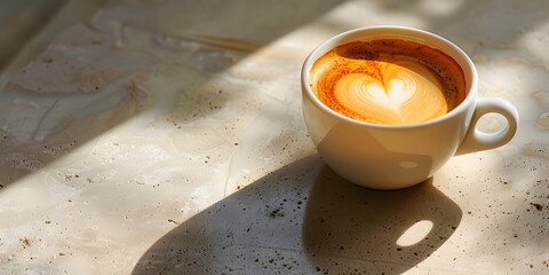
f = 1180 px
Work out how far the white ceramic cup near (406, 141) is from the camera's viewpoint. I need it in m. About 0.612 m.
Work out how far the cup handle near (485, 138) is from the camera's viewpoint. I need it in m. About 0.649 m.
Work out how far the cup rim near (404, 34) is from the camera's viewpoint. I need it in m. About 0.675 m.
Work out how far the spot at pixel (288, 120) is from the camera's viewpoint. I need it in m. About 0.723 m.
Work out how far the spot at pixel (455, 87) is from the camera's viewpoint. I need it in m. About 0.651 m.
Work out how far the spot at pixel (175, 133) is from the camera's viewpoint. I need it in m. About 0.715 m.
